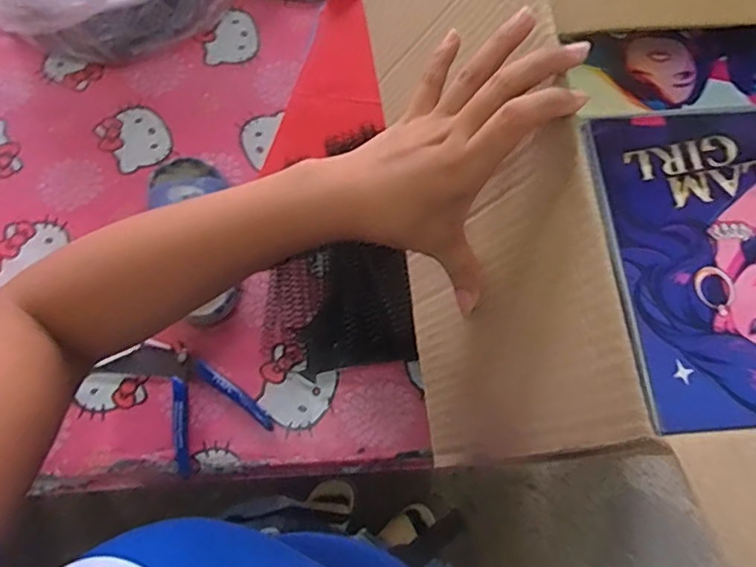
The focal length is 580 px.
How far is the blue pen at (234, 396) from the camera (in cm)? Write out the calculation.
Opposite edges: (190, 361), (273, 424)
True size across the view ≈ 9.8 cm
Size in the image = √((273 - 190)² + (424 - 361)²) = 104 px
Distance = focal length · true size / size in the image = 580 · 9.8 / 104 = 54.7 cm
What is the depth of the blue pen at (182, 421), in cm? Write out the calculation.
Opposite edges: (179, 378), (183, 477)
True size across the view ≈ 9.1 cm
Size in the image = √((183 - 179)² + (477 - 378)²) = 99 px
Distance = focal length · true size / size in the image = 580 · 9.1 / 99 = 53.3 cm
